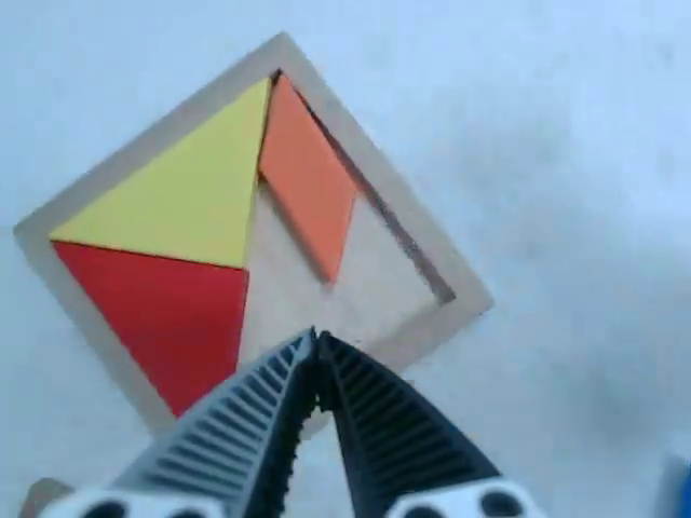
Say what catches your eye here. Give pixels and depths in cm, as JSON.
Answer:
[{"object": "orange parallelogram", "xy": [308, 179], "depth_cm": 17.5}, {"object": "large yellow triangle", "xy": [184, 183], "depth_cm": 17.8}, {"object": "large red triangle", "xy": [162, 314], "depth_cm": 17.1}]

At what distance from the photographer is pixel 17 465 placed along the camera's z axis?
177 mm

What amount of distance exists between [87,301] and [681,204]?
21.5 cm

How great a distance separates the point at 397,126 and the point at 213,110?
0.067 metres

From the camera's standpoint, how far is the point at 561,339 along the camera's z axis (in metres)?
0.173

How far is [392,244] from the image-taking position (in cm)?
17.5

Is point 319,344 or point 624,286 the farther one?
point 624,286

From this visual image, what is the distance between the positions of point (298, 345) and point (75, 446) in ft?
0.371

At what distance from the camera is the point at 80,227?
0.178 m

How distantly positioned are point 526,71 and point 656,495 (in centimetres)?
15.7

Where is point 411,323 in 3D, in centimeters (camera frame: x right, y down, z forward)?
(2.4, 2.2, 17.4)

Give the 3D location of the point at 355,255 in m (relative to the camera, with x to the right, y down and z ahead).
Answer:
(0.004, -0.002, 0.175)

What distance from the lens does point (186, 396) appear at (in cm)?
16.7

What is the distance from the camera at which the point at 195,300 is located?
17.1 cm

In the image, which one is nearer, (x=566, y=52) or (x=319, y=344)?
(x=319, y=344)

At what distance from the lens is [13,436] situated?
0.581 ft

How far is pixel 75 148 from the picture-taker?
0.179 m
